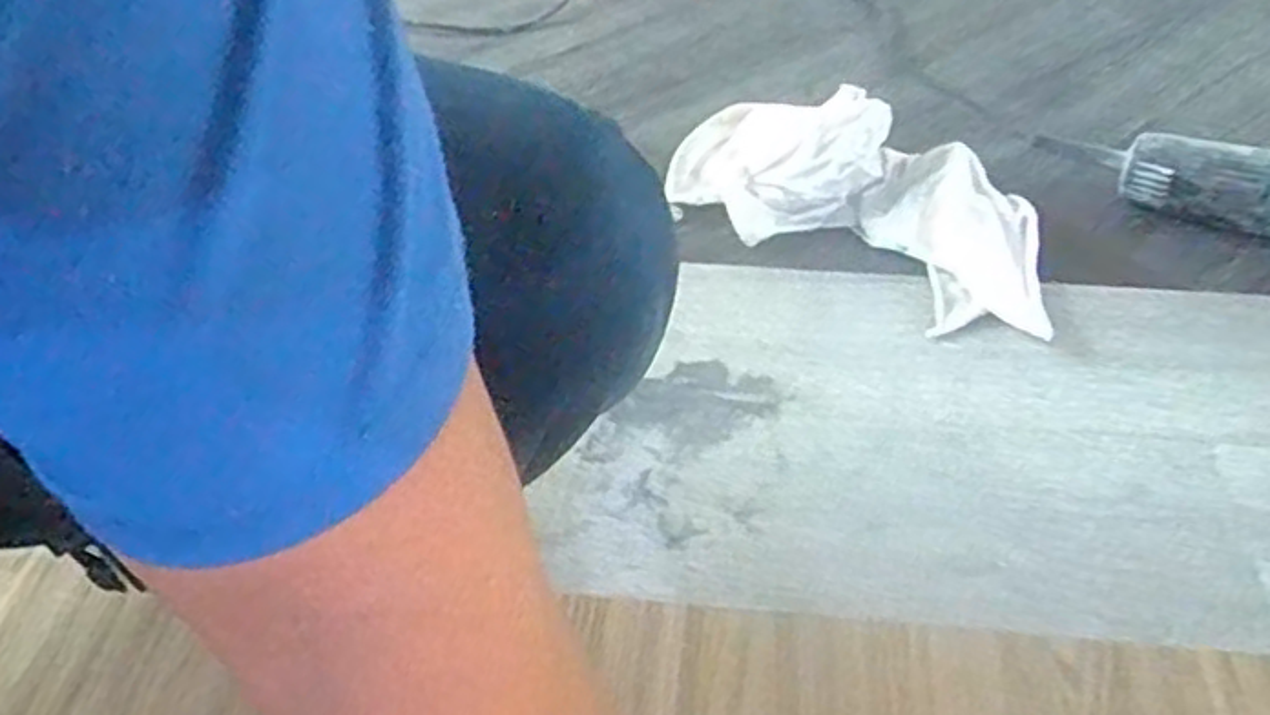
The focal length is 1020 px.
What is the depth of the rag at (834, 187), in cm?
80.7
